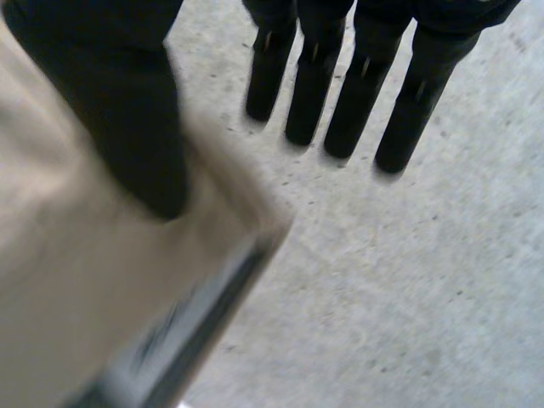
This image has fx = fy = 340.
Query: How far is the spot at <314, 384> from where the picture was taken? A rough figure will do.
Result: Approximately 53 centimeters.
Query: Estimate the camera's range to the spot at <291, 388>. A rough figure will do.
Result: Depth: 53 centimeters.
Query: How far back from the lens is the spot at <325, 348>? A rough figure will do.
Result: It's 53 centimeters away.
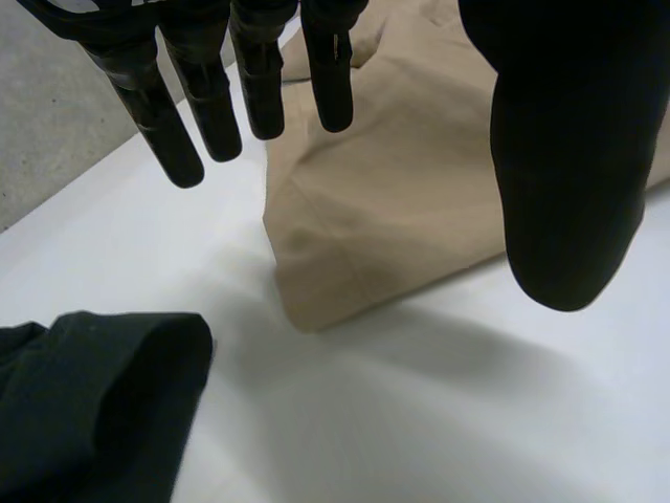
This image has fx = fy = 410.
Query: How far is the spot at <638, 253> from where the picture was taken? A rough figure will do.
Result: Approximately 15 centimeters.
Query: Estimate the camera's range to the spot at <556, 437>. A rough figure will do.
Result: Depth: 12 centimeters.
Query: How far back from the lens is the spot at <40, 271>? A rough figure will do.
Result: It's 36 centimeters away.
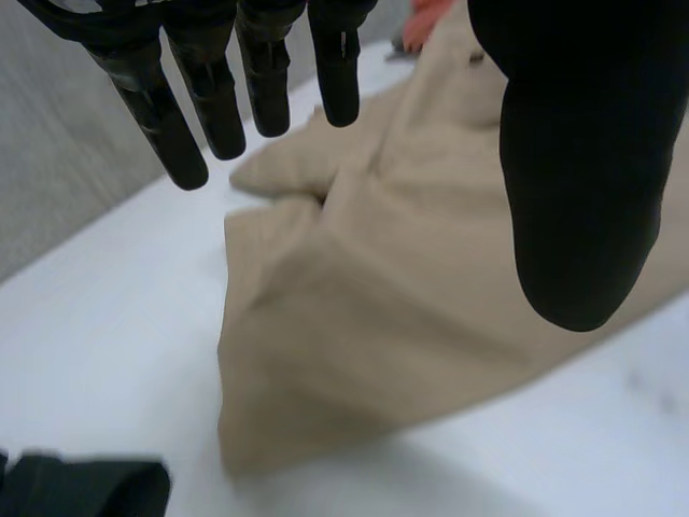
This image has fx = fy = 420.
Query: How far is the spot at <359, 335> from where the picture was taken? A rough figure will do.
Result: Approximately 25 centimeters.
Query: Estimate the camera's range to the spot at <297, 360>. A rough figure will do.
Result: Depth: 25 centimeters.
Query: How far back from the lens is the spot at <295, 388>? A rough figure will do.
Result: It's 24 centimeters away.
